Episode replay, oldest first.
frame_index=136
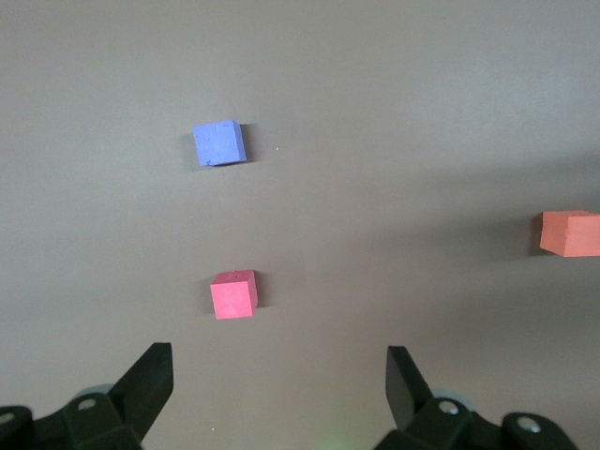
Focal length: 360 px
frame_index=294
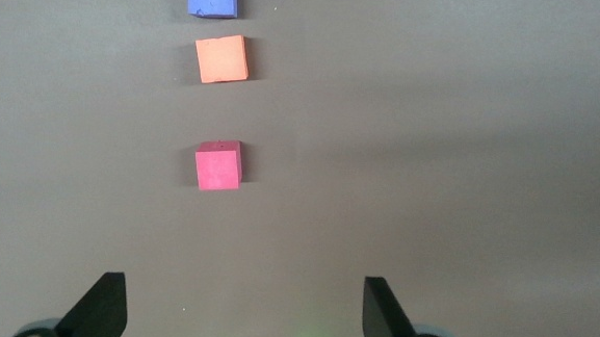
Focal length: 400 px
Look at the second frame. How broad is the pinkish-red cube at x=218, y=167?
6.7 centimeters.
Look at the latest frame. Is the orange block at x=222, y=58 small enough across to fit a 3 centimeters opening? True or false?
False.
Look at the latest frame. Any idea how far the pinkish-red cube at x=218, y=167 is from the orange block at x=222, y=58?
15.7 centimeters.
